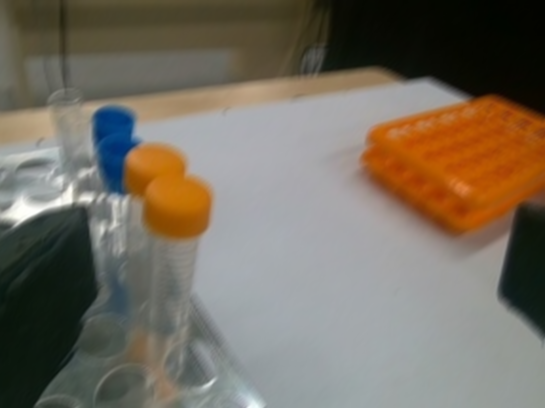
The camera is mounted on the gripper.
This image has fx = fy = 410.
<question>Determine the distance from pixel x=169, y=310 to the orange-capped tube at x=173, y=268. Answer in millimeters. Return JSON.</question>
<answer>{"value_mm": 20}</answer>
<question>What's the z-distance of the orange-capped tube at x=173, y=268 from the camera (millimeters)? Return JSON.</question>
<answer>{"value_mm": 136}</answer>
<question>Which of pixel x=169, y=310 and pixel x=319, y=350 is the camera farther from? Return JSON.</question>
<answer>{"value": "pixel x=319, y=350"}</answer>
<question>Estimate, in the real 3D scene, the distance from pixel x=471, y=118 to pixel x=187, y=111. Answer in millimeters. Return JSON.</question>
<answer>{"value_mm": 325}</answer>
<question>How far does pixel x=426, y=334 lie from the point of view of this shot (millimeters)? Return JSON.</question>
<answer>{"value_mm": 268}</answer>
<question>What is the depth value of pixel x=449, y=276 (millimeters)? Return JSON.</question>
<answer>{"value_mm": 318}</answer>
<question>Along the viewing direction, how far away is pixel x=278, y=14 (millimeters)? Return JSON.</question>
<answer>{"value_mm": 1806}</answer>
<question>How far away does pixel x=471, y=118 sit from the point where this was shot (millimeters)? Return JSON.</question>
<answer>{"value_mm": 454}</answer>
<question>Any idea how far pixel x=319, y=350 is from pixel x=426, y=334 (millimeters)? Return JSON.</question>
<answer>{"value_mm": 75}</answer>
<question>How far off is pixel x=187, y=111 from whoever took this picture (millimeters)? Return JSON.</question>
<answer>{"value_mm": 506}</answer>
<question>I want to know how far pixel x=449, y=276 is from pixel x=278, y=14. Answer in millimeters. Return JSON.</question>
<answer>{"value_mm": 1733}</answer>
